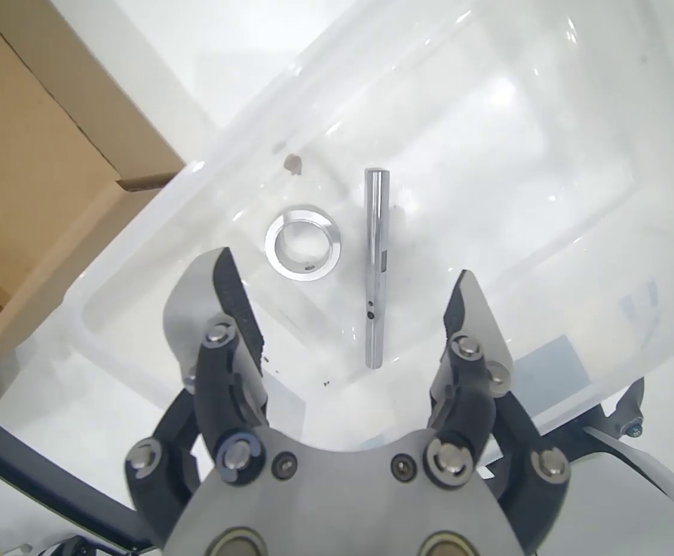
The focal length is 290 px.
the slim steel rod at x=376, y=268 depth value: 19.9 cm.
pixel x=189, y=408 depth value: 8.5 cm.
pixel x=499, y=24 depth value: 14.6 cm.
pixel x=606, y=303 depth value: 22.6 cm.
